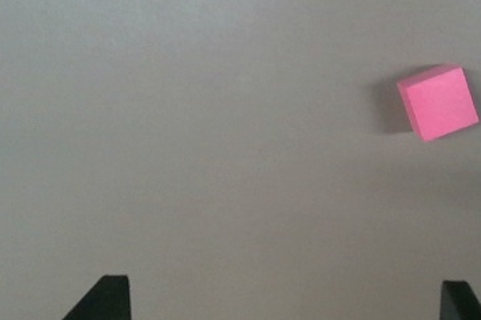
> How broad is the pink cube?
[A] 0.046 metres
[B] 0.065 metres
[B] 0.065 metres
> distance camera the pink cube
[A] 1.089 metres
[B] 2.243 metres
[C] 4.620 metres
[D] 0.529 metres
[D] 0.529 metres
